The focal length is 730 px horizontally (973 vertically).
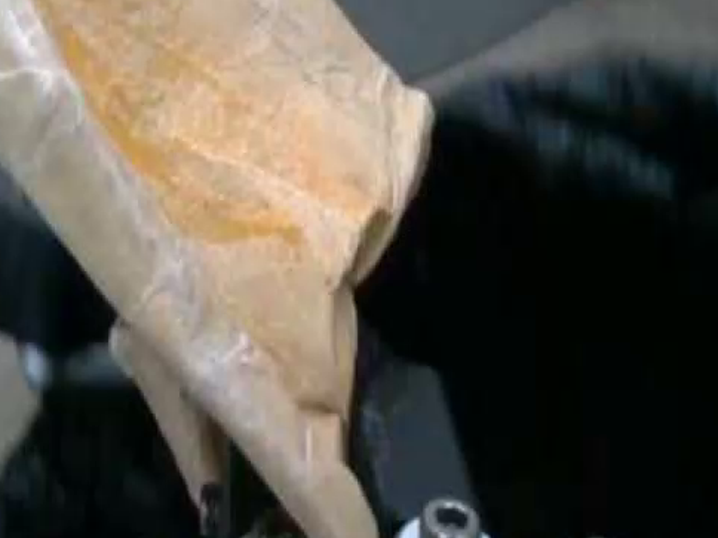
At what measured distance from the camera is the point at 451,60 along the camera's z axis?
3.087 ft

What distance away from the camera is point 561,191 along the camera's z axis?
0.724ft

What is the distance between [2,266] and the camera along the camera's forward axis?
0.167 metres

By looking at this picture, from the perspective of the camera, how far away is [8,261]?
16.7 centimetres

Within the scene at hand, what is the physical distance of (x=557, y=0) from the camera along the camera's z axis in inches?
40.07

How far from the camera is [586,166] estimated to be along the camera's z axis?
8.63 inches

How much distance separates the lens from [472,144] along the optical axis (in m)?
0.226
